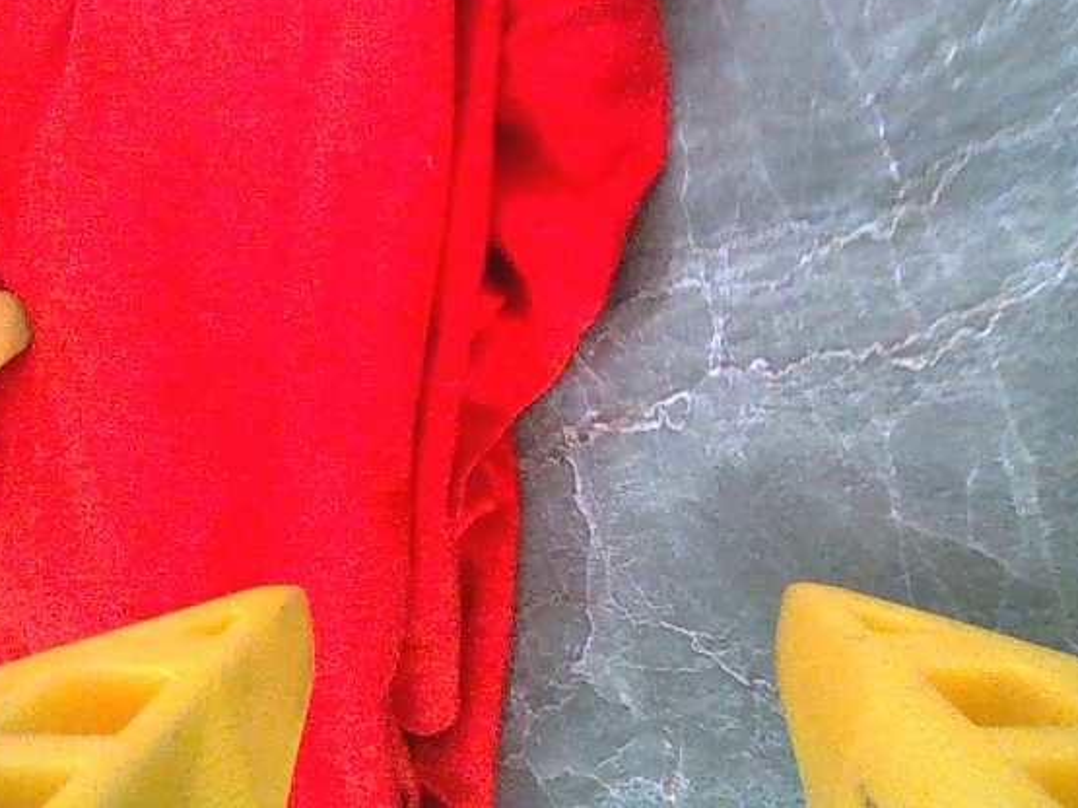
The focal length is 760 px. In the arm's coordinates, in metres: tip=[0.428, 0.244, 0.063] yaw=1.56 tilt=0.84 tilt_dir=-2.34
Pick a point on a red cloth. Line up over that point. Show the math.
Red cloth: pixel (302, 148)
Spot straight below the gripper: (698, 565)
Gap right in the image ≈ -0.063 m
Gap up in the image ≈ 0.075 m
Image right, in the arm's axes = (cos(yaw), sin(yaw)) = (cos(1.56), sin(1.56)) = (0.011, 1.000)
Image up, in the arm's axes = (-sin(yaw), cos(yaw)) = (-1.000, 0.011)
Move = gap right * image right + gap up * image up = -0.063 * (0.011, 1.000) + 0.075 * (-1.000, 0.011) = (-0.076, -0.062) m
Goal = tip + move = (0.428, 0.244) + (-0.076, -0.062) = (0.352, 0.182) m
Length of the move = sqrt((-0.076)^2 + (-0.062)^2) = 0.098 m
Lined up to begin with (within 0.02 m)? 0.098 >= 0.02, so no
